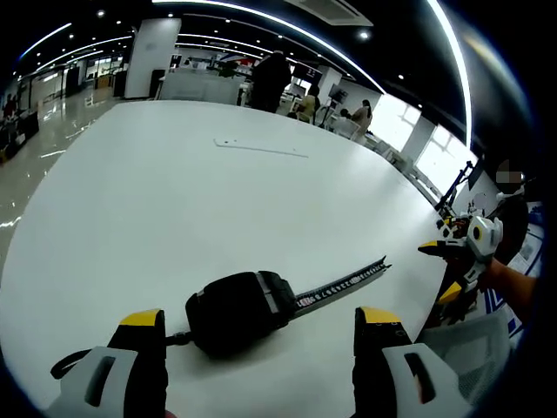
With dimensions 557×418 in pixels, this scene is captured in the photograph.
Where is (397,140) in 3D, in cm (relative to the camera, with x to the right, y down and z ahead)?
(366.5, -230.3, 396.7)

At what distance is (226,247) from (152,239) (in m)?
0.10

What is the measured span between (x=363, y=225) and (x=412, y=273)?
0.544ft

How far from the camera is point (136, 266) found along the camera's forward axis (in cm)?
16.3

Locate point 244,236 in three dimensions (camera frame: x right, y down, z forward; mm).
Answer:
(-33, 21, 245)

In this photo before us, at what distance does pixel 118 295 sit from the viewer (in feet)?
0.43

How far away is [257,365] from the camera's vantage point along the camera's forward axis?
0.14 metres

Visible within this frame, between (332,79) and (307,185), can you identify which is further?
(332,79)

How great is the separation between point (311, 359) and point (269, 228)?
7.27 inches

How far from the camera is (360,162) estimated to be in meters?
0.73

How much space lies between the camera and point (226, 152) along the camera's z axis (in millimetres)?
395

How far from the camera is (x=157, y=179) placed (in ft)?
0.88

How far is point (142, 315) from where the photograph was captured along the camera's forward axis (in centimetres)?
7.6

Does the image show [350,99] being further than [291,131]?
Yes

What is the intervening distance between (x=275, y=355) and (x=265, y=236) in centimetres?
15.7

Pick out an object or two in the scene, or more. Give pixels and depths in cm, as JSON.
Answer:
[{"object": "case", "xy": [239, 309], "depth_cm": 10.7}]

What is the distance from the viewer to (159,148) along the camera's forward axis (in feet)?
1.10

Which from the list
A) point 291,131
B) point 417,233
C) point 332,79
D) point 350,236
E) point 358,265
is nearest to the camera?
point 358,265
